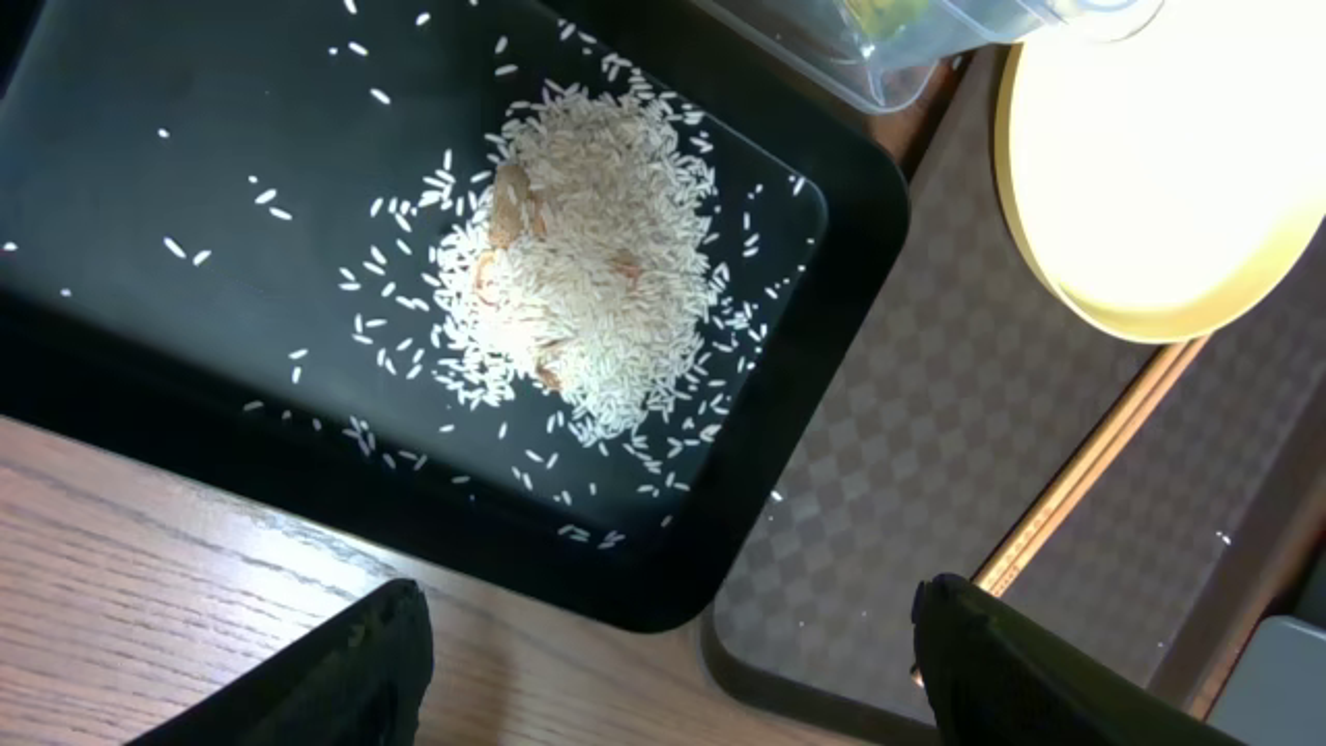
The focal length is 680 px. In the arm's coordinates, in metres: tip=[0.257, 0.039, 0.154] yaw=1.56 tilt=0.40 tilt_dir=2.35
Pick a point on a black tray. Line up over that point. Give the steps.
Black tray: at (139, 355)
Where the gripper would land: (540, 388)
Error right in the picture ≈ -0.126 m
Error up in the picture ≈ 0.017 m
Picture right, in the arm's axes = (cos(yaw), sin(yaw)) = (cos(1.56), sin(1.56)) = (0.011, 1.000)
Picture up, in the arm's axes = (-sin(yaw), cos(yaw)) = (-1.000, 0.011)
Move = error right · picture right + error up · picture up = -0.126 · (0.011, 1.000) + 0.017 · (-1.000, 0.011) = (-0.018, -0.126) m
New position = tip + move = (0.257, 0.039) + (-0.018, -0.126) = (0.239, -0.087) m
Distance to move = √((-0.018)² + (-0.126)²) = 0.127 m
Lined up before the move (within 0.02 m)? 0.127 ≥ 0.02, so no
